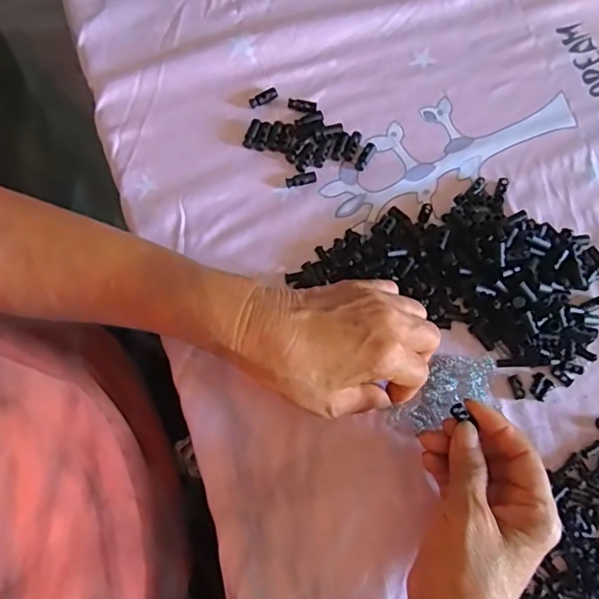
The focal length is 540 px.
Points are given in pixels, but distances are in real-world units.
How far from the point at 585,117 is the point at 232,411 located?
388 millimetres

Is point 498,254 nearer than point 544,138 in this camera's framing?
Yes

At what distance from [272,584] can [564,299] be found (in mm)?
290

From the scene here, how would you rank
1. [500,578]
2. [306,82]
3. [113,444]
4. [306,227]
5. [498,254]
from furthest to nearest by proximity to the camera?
[306,82]
[306,227]
[498,254]
[113,444]
[500,578]

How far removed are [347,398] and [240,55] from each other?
1.041 ft

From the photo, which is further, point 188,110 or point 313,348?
point 188,110

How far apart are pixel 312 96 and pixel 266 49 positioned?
0.198ft

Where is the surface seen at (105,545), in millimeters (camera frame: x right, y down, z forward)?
(-110, 141, 307)

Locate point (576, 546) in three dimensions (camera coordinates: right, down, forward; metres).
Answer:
(0.183, 0.164, 0.339)

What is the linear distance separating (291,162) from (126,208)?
136mm

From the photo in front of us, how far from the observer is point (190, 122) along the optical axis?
463 mm

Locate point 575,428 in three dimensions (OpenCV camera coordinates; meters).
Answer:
(0.198, 0.093, 0.372)

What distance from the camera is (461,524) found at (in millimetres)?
285

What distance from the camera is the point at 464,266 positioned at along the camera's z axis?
39.7 cm

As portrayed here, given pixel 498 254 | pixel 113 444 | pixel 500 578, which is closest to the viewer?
pixel 500 578

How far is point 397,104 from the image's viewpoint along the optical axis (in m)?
0.468

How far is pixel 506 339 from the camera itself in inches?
15.30

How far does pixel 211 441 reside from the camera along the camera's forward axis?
0.383 m

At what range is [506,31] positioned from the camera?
0.491m

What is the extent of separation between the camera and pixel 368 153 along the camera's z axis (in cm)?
44.8

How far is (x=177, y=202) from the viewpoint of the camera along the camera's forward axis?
0.436 meters

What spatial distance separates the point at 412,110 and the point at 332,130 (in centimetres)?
7.6

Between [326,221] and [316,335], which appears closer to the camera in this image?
[316,335]
